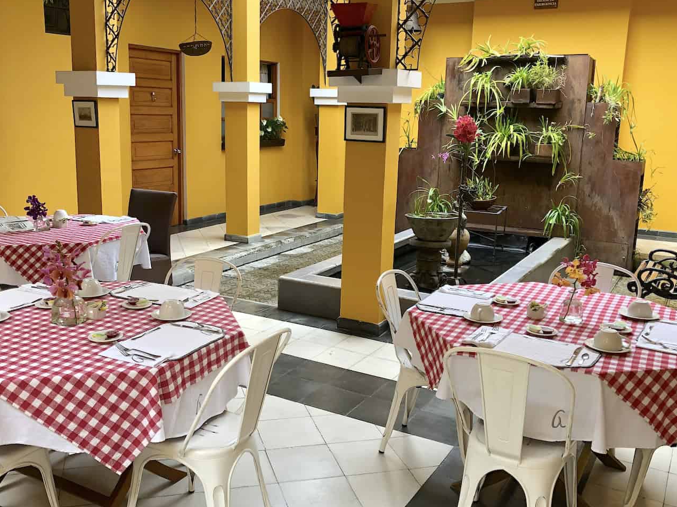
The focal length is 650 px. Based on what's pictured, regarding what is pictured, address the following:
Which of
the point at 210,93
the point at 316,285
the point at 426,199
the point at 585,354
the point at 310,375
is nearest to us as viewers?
the point at 585,354

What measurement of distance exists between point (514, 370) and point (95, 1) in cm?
452

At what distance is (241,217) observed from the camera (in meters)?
7.18

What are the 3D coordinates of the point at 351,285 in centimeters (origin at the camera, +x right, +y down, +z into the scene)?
(9, 22, 455)

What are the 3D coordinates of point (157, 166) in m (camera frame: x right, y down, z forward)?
(-2.22, -1.07, 7.89)

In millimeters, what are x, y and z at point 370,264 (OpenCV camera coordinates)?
(215, 75, 4436)

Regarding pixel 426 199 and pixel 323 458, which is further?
pixel 426 199

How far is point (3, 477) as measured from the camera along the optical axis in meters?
2.69

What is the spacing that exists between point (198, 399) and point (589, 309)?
174 centimetres

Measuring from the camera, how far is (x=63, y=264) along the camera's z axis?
2.48 metres

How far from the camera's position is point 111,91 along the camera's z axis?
523 cm

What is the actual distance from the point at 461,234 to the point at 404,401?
244cm

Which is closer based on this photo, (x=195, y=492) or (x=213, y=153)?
(x=195, y=492)

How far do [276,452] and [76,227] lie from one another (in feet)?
7.87

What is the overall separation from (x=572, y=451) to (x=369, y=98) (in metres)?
2.63

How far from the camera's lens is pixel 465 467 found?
2332 mm

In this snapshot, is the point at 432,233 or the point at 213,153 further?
the point at 213,153

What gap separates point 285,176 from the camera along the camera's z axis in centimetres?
1001

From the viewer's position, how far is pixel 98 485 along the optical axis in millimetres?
2677

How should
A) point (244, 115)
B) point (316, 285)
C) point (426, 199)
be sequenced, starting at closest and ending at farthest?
point (316, 285) < point (426, 199) < point (244, 115)

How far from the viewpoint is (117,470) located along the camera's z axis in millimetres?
2065

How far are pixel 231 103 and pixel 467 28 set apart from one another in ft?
12.5

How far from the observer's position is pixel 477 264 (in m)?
6.30
